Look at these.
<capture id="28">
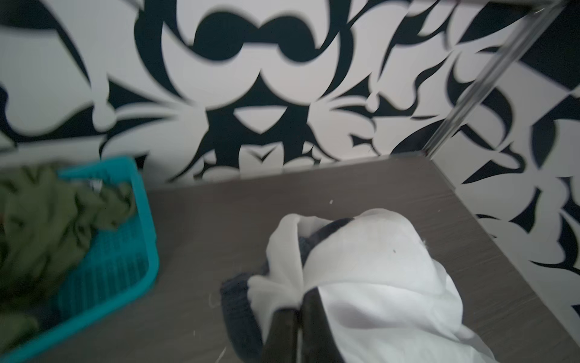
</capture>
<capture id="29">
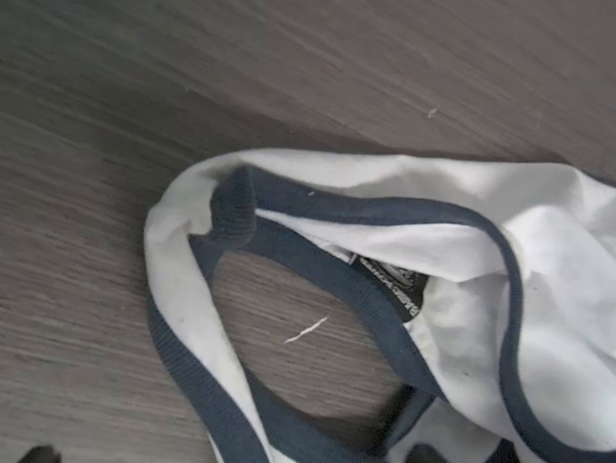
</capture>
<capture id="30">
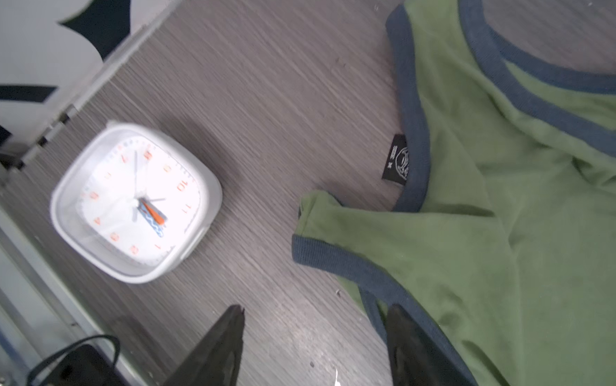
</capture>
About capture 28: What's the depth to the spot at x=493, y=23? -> around 45.5 cm
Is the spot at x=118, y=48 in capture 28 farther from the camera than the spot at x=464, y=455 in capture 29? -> yes
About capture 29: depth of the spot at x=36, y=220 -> around 15.1 cm
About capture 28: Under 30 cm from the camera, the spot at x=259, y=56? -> no
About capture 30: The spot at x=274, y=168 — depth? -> around 20.3 cm
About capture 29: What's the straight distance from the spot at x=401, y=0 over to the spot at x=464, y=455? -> around 21.2 cm
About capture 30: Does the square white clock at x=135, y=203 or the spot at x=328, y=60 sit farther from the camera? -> the spot at x=328, y=60
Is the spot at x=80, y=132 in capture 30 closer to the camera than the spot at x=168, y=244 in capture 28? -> yes
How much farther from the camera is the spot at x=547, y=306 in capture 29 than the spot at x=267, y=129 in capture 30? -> 6.2 cm
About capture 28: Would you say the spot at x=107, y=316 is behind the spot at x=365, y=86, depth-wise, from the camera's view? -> no
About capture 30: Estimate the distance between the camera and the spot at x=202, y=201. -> around 16.4 cm
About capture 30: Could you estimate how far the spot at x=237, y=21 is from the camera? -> around 21.6 cm
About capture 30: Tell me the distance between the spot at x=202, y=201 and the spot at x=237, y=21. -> around 16.4 cm
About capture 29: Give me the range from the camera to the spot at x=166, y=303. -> around 15.2 cm
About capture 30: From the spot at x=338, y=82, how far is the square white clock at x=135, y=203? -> around 18.4 cm
